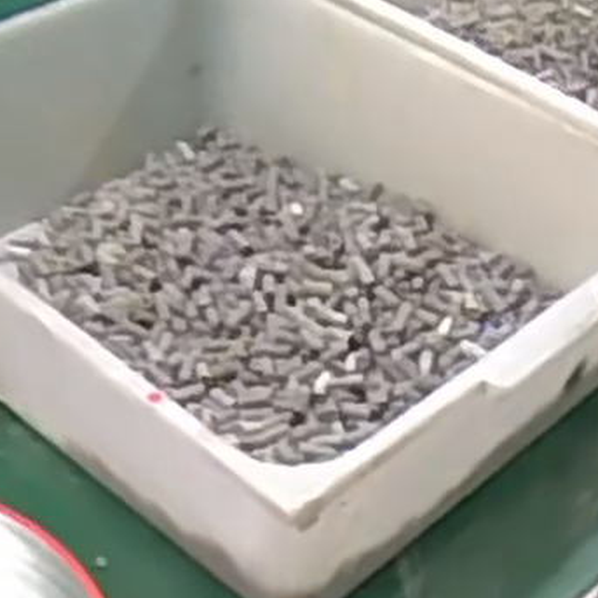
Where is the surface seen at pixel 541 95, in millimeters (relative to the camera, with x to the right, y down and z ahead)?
(121, -102, 679)

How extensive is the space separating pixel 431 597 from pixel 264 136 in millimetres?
339

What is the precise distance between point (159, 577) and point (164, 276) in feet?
0.604

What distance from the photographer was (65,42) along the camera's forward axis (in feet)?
2.521

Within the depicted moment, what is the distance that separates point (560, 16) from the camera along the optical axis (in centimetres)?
90.9

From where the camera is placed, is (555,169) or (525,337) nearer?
(525,337)

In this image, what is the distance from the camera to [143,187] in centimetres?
79.8

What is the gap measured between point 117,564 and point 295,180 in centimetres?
26.5

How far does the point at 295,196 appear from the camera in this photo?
30.12 inches

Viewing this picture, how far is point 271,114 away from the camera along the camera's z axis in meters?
0.811

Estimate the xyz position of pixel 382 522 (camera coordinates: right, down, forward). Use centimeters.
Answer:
(3.5, 9.3, 56.6)

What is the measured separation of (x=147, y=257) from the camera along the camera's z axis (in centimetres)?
73.5

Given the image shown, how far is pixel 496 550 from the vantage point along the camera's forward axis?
1.986 ft

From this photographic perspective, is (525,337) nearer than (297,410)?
Yes

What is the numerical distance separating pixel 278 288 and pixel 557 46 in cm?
30.0

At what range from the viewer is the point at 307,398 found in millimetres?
664

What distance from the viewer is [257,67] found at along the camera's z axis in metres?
0.806

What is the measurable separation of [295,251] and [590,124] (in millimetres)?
169

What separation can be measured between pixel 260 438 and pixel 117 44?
265 mm

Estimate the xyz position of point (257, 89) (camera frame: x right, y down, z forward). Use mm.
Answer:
(-24, -123, 812)
